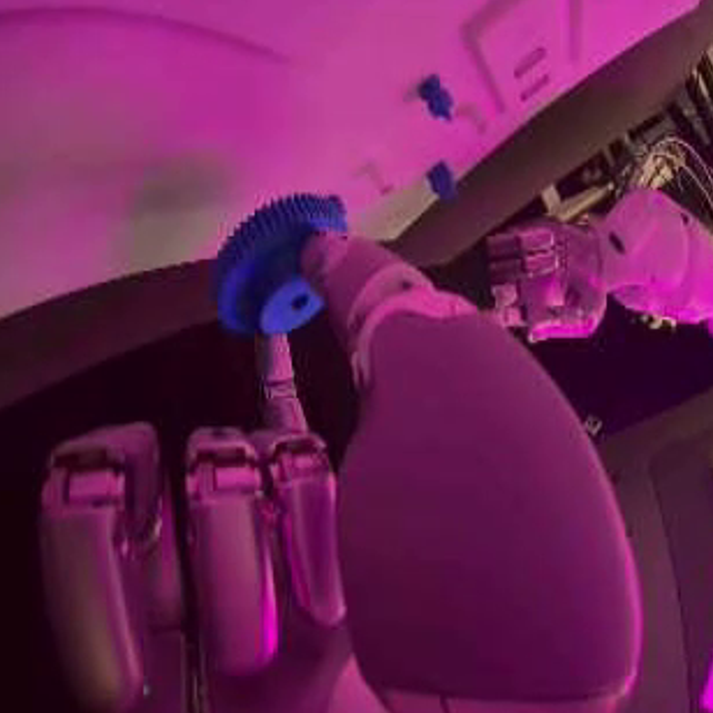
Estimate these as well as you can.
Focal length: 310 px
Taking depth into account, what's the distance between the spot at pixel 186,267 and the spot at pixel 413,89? 15.9 cm
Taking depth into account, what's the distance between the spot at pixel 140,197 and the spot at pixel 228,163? 4.0 cm
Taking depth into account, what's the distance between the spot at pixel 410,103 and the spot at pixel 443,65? 2.5 cm
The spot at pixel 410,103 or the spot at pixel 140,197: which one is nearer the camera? the spot at pixel 140,197
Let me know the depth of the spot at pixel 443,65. 13.8 cm
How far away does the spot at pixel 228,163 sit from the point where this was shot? 12.4 cm
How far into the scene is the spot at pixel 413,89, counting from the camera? 14.6 cm
